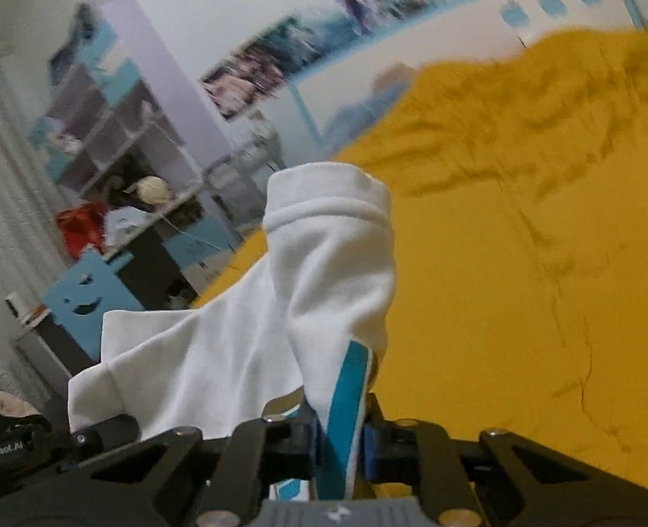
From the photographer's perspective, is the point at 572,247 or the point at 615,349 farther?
the point at 572,247

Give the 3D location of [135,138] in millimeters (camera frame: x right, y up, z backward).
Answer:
(-1077, 735, -2103)

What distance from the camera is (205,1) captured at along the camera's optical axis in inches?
66.62

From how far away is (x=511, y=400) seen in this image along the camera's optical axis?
292 mm

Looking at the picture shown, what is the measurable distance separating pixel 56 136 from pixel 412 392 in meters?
2.82

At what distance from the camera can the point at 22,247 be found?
2227 mm

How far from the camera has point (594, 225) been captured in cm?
41.6

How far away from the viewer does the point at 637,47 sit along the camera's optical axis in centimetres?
73.8

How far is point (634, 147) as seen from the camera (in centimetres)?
51.4

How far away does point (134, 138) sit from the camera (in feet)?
6.90

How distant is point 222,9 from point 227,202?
98.8 centimetres

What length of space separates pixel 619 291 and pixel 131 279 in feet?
7.36

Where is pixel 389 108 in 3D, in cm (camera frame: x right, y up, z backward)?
(20.6, 50.3, -124.8)

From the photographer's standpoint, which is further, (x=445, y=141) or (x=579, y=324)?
(x=445, y=141)

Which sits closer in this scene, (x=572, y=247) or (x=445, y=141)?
(x=572, y=247)

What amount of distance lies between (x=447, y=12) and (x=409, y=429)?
167.0cm

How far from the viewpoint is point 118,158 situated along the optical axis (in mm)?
2264

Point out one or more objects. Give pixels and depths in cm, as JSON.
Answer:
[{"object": "wrinkled yellow bedcover", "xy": [593, 264], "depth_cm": 36.2}, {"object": "cluttered desk", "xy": [125, 198], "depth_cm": 240.9}, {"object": "blue chair", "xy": [81, 297], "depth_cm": 166.6}, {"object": "garment", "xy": [324, 275], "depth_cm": 12.9}]
